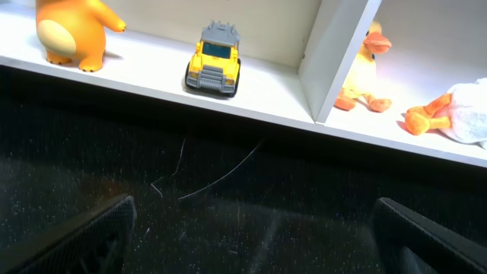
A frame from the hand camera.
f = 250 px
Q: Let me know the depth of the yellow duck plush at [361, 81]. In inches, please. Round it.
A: Somewhere near 14 inches.
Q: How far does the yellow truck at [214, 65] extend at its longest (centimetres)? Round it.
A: About 8 centimetres, I think.
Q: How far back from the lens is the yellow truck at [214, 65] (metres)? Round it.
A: I'd say 0.27 metres.
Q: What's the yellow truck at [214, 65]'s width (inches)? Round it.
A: Something like 2 inches.
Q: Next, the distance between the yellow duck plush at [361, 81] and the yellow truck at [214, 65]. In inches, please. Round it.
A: Best guess: 8 inches.
